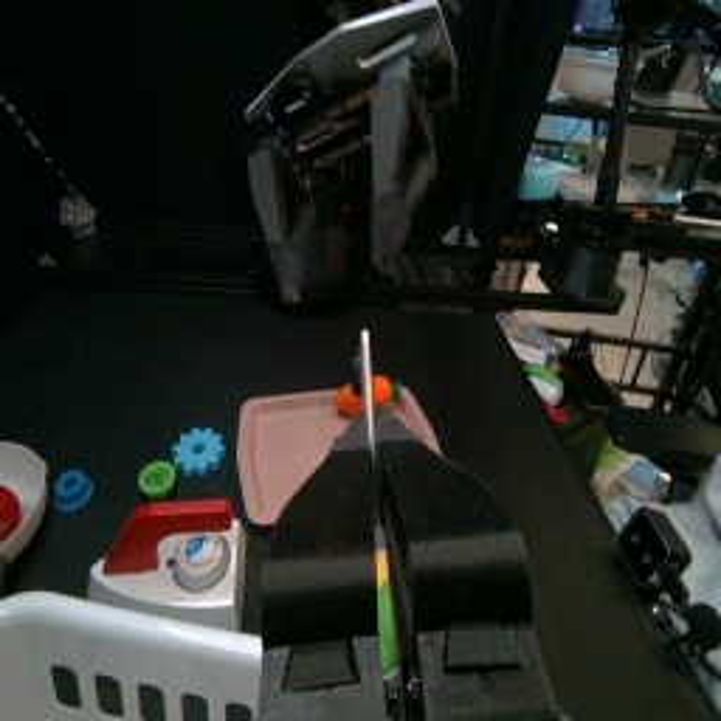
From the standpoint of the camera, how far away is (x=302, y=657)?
7.3 centimetres

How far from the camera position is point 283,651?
0.073 m

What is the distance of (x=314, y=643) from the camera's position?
0.073 meters

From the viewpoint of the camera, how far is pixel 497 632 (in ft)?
0.235
